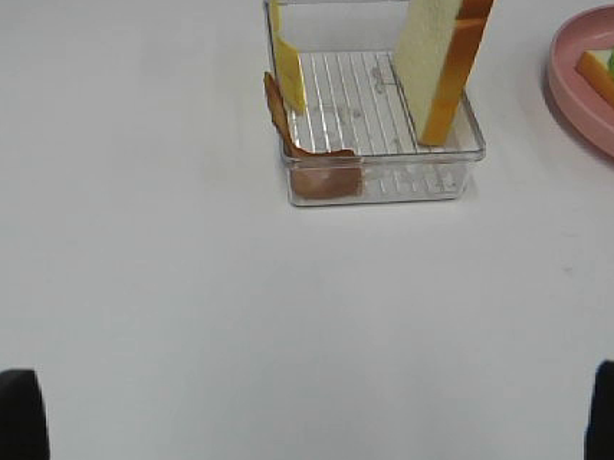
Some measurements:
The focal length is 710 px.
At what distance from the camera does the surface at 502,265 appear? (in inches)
18.0 in
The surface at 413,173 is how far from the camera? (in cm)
47.3 cm
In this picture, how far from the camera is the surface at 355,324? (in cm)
42.3 cm
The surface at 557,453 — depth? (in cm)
37.6 cm
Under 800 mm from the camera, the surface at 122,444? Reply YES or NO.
YES
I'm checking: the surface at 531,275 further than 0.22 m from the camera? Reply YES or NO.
YES
